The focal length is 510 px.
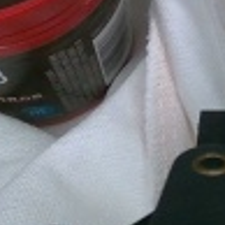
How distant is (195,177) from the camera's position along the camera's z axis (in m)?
0.069

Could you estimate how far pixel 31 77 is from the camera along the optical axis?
0.137 m

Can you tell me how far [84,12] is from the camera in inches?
4.85

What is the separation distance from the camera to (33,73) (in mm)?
135

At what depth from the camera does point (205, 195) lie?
65 mm

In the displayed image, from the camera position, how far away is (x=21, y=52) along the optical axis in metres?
0.124

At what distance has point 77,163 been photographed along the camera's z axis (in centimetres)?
11.9
